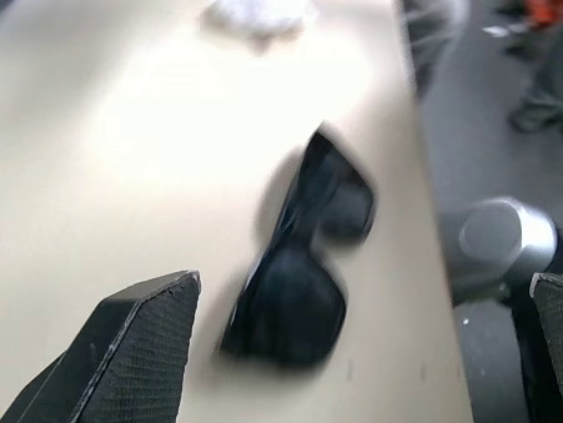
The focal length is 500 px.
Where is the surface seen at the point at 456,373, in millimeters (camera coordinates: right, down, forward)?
(81, 76, 219)

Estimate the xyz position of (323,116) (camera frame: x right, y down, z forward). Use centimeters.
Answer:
(2.6, -5.7, 30.0)

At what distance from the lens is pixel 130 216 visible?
0.235 metres

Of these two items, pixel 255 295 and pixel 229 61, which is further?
pixel 229 61

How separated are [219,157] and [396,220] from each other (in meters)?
0.101

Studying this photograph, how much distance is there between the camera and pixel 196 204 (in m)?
0.247

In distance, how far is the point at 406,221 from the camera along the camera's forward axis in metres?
0.266

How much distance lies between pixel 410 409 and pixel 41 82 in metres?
0.248

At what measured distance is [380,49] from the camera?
350 mm

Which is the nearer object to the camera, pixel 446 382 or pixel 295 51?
pixel 446 382

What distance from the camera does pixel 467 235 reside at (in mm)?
435

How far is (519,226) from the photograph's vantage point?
1.358ft

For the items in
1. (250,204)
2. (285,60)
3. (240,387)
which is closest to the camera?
(240,387)

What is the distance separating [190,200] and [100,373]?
185 mm

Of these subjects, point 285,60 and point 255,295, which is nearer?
point 255,295

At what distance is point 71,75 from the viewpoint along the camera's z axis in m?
0.278

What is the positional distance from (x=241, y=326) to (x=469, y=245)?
0.977ft

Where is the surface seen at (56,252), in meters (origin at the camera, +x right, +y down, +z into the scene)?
(-0.097, 0.018, 0.217)

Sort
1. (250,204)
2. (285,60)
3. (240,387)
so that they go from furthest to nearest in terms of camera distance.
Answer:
(285,60) > (250,204) > (240,387)

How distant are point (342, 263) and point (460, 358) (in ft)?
0.238

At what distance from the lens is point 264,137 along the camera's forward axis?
280 millimetres

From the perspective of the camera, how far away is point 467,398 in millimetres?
213

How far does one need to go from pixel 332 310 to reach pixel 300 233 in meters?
0.042
